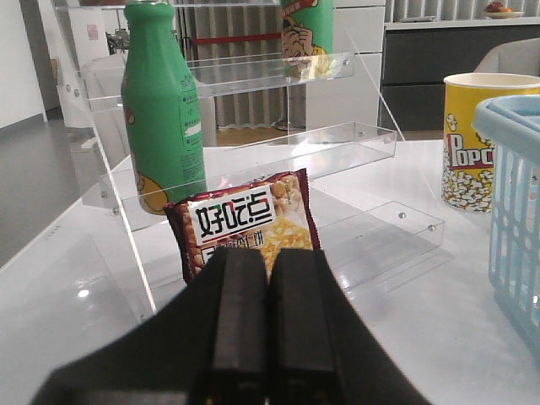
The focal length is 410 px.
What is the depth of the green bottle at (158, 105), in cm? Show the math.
Physical size: about 6.5 cm
Edge pixels: (123, 111), (198, 99)
Apparent size = sqrt((198 - 123)^2 + (111 - 99)^2) = 76 px
Depth = focal length * physical size / apparent size = 410 * 6.5 / 76 = 35.1 cm
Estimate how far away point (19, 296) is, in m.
0.444
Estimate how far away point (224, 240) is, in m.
0.354
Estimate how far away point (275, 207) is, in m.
0.383
